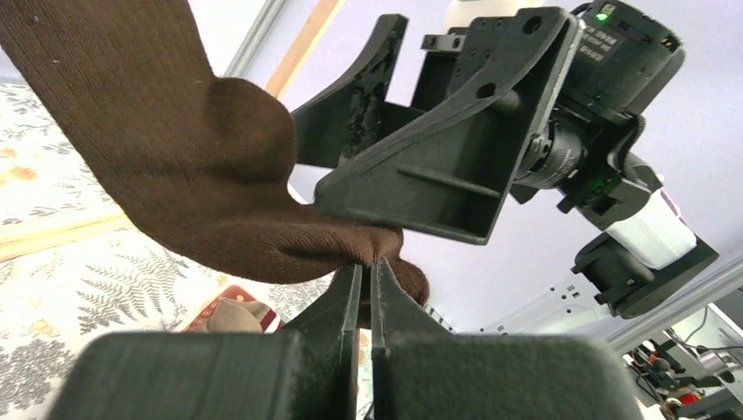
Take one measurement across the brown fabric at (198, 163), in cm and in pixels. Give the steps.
Real size ≈ 7.7 cm
Edges: (134, 223), (271, 96)
Apparent size = √((271 - 134)² + (223 - 96)²) = 187 px
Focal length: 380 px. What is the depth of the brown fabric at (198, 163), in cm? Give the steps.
Depth = focal length · real size / apparent size = 380 · 7.7 / 187 = 15.6 cm
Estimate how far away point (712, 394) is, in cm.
109.0
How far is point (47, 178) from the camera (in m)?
0.475
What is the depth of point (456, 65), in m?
0.197
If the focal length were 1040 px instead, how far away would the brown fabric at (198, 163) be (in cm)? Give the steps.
Depth = focal length · real size / apparent size = 1040 · 7.7 / 187 = 42.8 cm
